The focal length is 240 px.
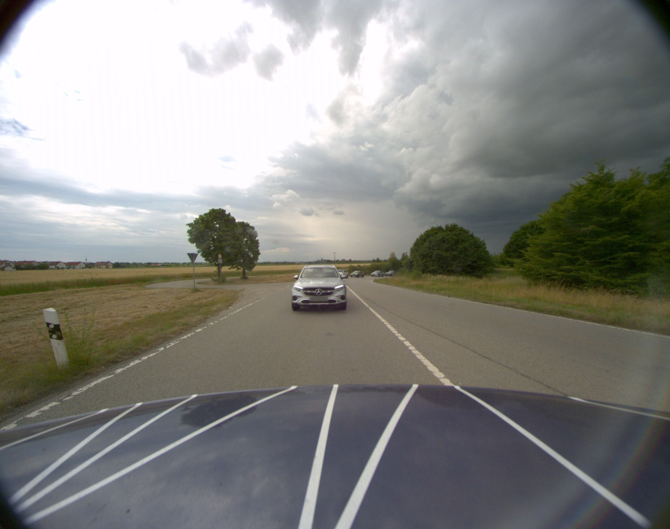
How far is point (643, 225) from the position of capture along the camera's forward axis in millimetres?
10596

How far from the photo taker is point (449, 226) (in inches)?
1498

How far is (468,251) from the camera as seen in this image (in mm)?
28330

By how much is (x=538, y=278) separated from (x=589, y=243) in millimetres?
2678

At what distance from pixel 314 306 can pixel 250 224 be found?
2966 cm

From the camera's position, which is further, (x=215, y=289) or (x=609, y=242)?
(x=215, y=289)

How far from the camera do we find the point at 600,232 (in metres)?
11.1

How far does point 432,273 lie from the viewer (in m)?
29.1

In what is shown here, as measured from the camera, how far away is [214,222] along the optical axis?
1100 inches

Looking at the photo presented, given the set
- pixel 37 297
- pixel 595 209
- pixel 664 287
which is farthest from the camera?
pixel 37 297

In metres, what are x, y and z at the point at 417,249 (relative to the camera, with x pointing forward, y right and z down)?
(39.97, 13.76, -2.96)

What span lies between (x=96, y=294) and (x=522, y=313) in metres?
23.6

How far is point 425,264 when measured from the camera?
2988 cm

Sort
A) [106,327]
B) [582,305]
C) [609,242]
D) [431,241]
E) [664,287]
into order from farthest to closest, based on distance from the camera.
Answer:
[431,241], [609,242], [664,287], [582,305], [106,327]

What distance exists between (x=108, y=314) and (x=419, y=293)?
53.1ft

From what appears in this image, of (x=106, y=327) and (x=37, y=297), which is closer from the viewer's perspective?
(x=106, y=327)

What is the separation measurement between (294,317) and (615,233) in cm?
1633

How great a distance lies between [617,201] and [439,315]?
10.8m

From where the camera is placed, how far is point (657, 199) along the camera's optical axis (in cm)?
1119

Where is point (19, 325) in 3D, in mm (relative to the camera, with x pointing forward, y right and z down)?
(8119, -10921, 1997)

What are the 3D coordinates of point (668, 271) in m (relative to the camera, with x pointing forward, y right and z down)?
(9.73, 13.75, 0.16)

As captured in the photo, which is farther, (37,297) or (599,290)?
(37,297)

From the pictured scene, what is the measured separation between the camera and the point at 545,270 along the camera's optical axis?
541 inches
